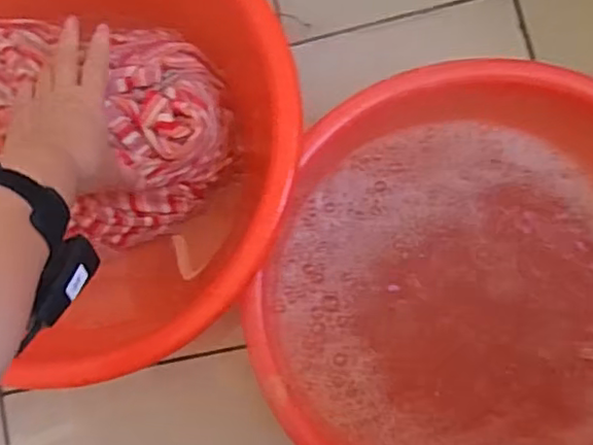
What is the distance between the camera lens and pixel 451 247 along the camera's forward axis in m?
0.62

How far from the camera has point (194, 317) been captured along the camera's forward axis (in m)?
0.51

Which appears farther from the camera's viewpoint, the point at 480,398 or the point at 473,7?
the point at 473,7

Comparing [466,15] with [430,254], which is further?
[466,15]

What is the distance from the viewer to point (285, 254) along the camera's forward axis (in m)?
0.61

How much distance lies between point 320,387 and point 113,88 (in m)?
0.33

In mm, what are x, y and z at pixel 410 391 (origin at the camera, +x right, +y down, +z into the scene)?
(100, 154, 607)

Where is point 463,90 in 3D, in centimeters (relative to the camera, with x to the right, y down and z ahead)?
(13.1, -10.6, 56.1)

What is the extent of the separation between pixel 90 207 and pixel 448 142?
344mm

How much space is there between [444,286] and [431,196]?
0.09m

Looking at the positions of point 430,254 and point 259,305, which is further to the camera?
point 430,254

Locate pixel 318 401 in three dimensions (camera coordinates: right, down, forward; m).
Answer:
(0.018, 0.164, 0.594)

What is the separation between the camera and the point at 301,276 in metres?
0.61

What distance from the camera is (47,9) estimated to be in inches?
25.46

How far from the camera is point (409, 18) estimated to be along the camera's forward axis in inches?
28.30

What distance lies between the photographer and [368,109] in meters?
0.55

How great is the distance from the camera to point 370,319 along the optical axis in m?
0.61

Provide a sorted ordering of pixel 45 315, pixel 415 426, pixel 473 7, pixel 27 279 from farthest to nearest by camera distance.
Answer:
pixel 473 7 → pixel 415 426 → pixel 45 315 → pixel 27 279

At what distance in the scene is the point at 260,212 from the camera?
0.53 m

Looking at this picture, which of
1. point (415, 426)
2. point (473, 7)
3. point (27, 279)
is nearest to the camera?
point (27, 279)

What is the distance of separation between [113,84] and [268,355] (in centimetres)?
27.1

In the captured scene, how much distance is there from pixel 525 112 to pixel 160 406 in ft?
1.63

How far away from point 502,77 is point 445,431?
306 mm
